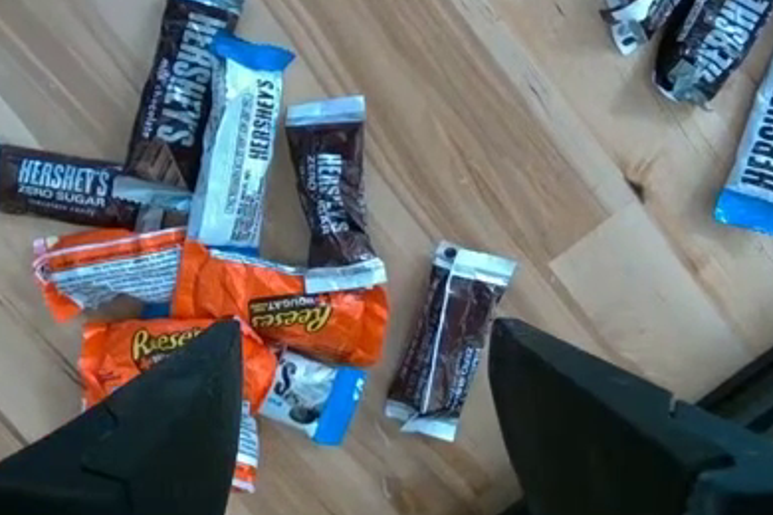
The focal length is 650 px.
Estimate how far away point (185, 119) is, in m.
0.247
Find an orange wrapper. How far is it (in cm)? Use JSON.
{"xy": [328, 323], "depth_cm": 25.5}
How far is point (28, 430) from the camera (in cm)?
27.6
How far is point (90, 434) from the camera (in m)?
0.066
